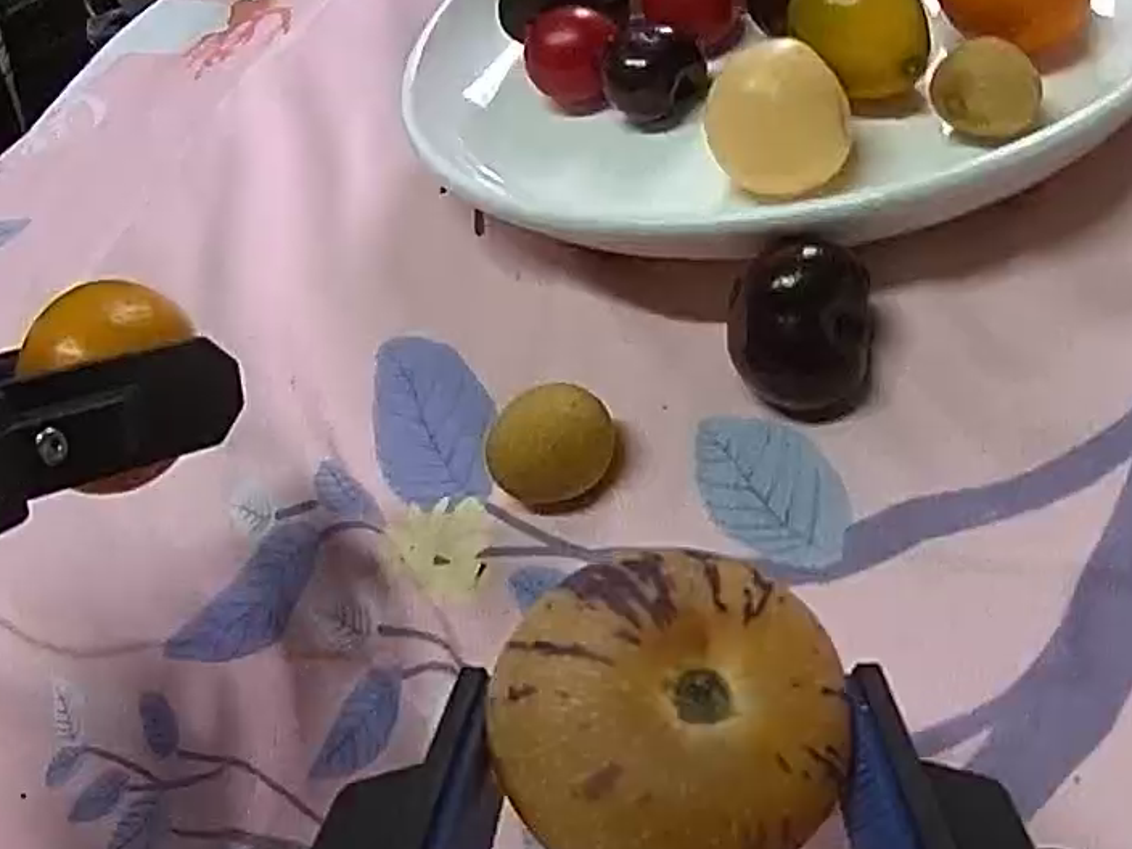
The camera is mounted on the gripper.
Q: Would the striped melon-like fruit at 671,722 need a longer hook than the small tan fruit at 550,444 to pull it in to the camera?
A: no
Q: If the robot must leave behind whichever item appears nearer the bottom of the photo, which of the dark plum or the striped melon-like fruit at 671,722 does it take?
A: the dark plum
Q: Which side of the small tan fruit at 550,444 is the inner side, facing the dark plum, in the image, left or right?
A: right
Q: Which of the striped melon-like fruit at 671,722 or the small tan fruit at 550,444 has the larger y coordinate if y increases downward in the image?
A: the striped melon-like fruit
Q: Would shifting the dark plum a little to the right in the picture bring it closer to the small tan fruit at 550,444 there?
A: no
